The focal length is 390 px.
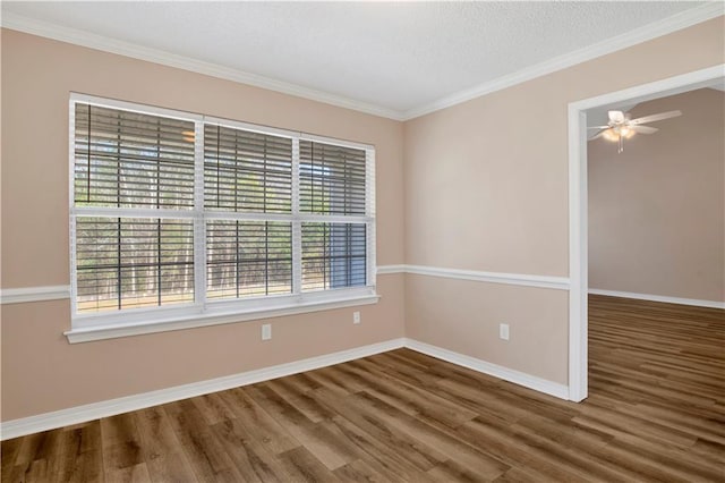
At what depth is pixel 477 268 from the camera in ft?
11.6

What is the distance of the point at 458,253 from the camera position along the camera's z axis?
3715 millimetres

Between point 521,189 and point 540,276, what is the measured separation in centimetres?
72

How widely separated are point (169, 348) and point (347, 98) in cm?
266

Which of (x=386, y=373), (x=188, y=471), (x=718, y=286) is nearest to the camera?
(x=188, y=471)

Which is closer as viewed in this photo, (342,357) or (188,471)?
(188,471)

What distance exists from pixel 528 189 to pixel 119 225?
3.08 meters

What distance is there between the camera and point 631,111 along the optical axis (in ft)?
22.6

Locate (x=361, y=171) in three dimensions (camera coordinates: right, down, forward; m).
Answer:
(-0.01, -0.72, 4.00)

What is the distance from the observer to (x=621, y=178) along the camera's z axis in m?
7.13

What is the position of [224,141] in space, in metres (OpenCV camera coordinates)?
(-1.11, -0.81, 3.13)

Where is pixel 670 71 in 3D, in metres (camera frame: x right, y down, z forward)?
(1.91, -1.05, 2.41)

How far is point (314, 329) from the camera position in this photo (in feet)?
11.8

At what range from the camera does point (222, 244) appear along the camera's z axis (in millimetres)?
3119

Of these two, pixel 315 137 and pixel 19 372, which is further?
pixel 315 137

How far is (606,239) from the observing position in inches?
290

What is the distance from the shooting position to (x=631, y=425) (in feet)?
8.10

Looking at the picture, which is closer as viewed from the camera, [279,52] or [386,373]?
[279,52]

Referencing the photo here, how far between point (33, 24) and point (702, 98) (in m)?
8.46

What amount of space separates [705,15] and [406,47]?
174cm

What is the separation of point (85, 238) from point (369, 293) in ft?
8.16

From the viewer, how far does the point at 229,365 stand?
123 inches

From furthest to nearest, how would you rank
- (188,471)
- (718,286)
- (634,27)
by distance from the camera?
(718,286)
(634,27)
(188,471)
